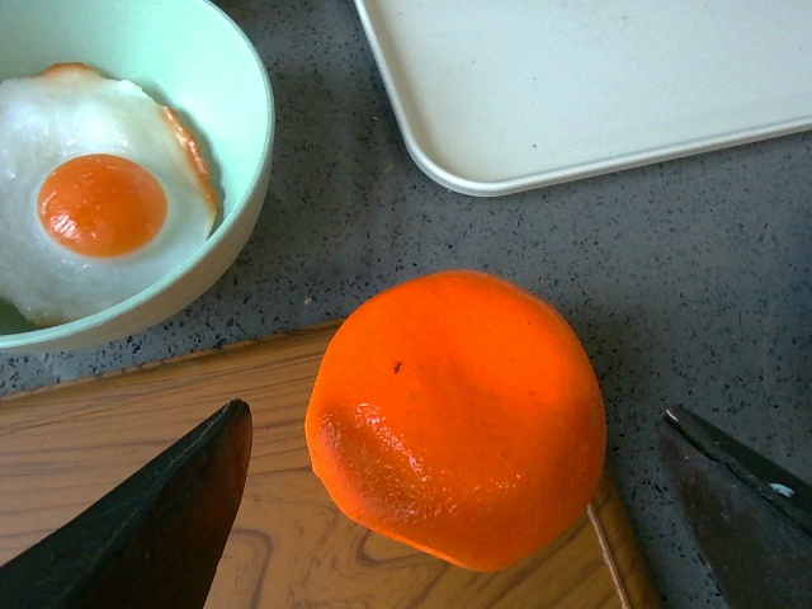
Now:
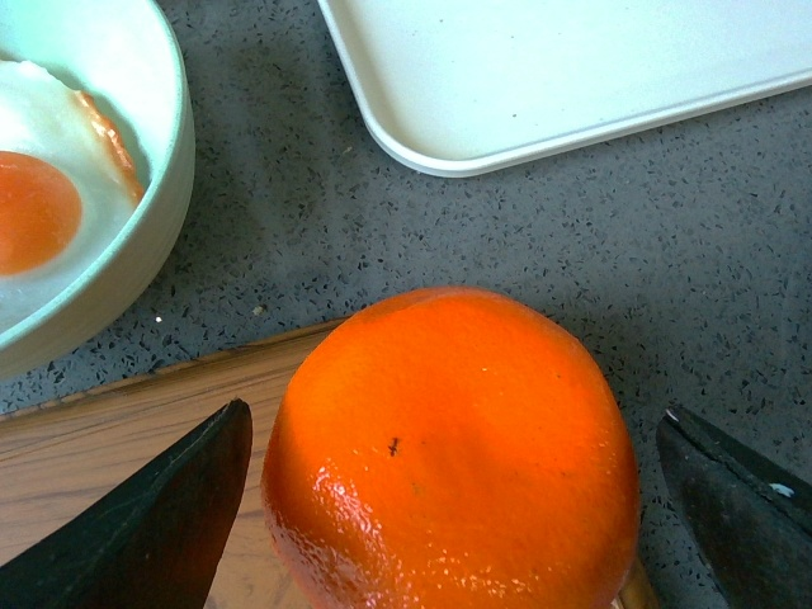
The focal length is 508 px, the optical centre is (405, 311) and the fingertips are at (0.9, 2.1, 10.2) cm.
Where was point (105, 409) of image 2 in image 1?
[182, 375]
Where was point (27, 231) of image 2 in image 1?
[126, 221]
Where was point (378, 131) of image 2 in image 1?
[416, 152]
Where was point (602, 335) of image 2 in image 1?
[604, 339]
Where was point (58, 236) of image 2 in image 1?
[150, 228]
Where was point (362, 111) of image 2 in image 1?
[403, 134]
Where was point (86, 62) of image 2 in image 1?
[177, 82]
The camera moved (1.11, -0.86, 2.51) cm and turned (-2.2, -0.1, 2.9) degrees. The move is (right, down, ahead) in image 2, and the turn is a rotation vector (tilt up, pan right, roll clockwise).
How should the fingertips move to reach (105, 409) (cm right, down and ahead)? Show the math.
In image 1: (182, 375)
Lens distortion: small
With the camera's turn undone = (182, 375) rotated by (2.2, 0.1, -2.9) degrees = (187, 366)
Shift in x = 187 − 105 = 82 px
Pixels from centre = 187 − 405 = -218 px
Depth = (focal length × move right − pixels from centre × move ahead) ÷ shift = (508 × 1.11 − (-218) × 2.51) ÷ 82 = (563.88 − (-547.18)) ÷ 82 = 1111.06 ÷ 82 = 13.5 cm
Right of the camera = (x − centre x) × depth ÷ focal length = (105 − 405) × 13.5 ÷ 508 = -8.0 cm
Down from the camera = (y − centre y) × depth ÷ focal length = (409 − 311) × 13.5 ÷ 508 = 2.6 cm
Offset = (right, down, depth) − fingertips = (-8.0, 2.6, 13.5) − (0.9, 2.1, 10.2) = (-8.9, 0.5, 3.3) cm
Between the fingers? no
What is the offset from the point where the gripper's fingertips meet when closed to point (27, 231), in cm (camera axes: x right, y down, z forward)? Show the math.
In image 1: (126, 221)
Lens distortion: small
With the camera's turn undone = (126, 221) rotated by (2.2, 0.1, -2.9) degrees = (120, 215)
Shift in x = 120 − 27 = 93 px
Pixels from centre = 120 − 405 = -285 px
Depth = (focal length × move right − pixels from centre × move ahead) ÷ shift = (508 × 1.11 − (-285) × 2.51) ÷ 93 = (563.88 − (-715.35)) ÷ 93 = 1279.23 ÷ 93 = 13.8 cm
Right of the camera = (x − centre x) × depth ÷ focal length = (27 − 405) × 13.8 ÷ 508 = -10.3 cm
Down from the camera = (y − centre y) × depth ÷ focal length = (231 − 311) × 13.8 ÷ 508 = -2.2 cm
Offset = (right, down, depth) − fingertips = (-10.3, -2.2, 13.8) − (0.9, 2.1, 10.2) = (-11.2, -4.3, 3.6) cm
Between the fingers? no
